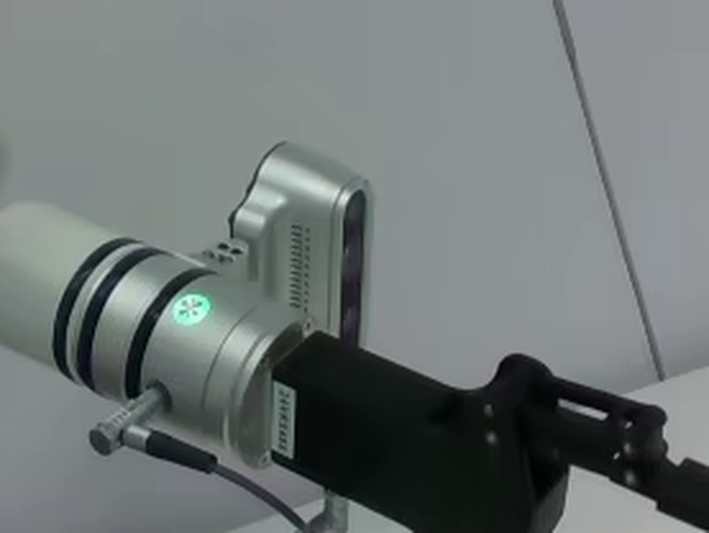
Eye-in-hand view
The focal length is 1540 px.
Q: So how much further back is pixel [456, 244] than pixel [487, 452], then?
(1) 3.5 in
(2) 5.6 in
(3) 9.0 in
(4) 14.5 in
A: (4) 14.5 in
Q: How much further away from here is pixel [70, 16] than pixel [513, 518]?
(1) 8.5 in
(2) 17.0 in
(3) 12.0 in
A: (3) 12.0 in
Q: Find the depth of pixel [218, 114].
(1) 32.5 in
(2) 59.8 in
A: (1) 32.5 in
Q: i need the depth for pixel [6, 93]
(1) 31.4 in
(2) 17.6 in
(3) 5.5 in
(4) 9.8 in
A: (1) 31.4 in
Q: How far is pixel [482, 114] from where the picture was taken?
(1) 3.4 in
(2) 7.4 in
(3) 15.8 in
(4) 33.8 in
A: (4) 33.8 in
